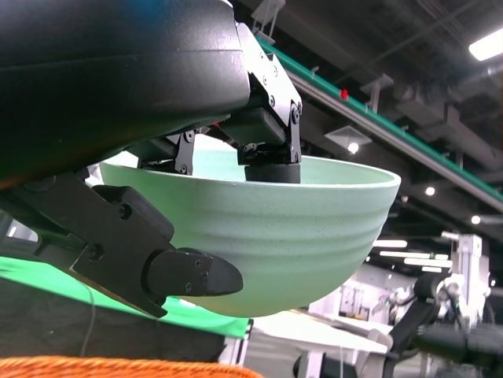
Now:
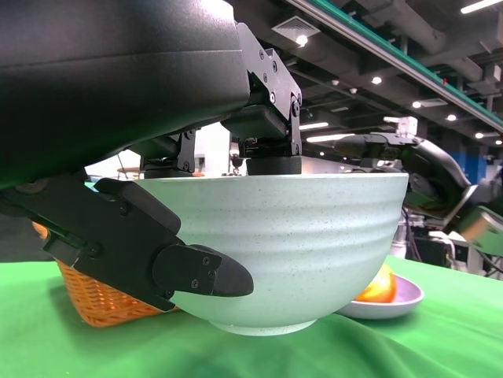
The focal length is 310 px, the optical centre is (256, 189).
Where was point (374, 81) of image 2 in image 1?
[427, 192]
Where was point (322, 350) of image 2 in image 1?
out of view
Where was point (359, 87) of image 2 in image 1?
[411, 196]
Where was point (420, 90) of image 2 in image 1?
[478, 205]
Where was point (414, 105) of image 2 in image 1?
[473, 220]
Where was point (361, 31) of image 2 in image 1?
[414, 144]
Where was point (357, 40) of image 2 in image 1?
[410, 152]
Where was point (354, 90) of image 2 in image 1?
[406, 199]
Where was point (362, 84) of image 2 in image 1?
[414, 194]
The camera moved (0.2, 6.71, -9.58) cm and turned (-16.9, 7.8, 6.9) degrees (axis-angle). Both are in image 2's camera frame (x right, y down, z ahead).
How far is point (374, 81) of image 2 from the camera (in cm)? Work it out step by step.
In image 1: (427, 192)
Lens distortion: small
With the camera's turn undone = (427, 192) rotated by (16.9, -7.8, -6.9) degrees = (376, 83)
Shift in x = 376 - 374 = 2 px, too small to triangulate
Depth: about 584.7 cm
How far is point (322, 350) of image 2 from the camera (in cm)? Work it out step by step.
In image 1: out of view, so can't triangulate
Depth: about 28.2 cm
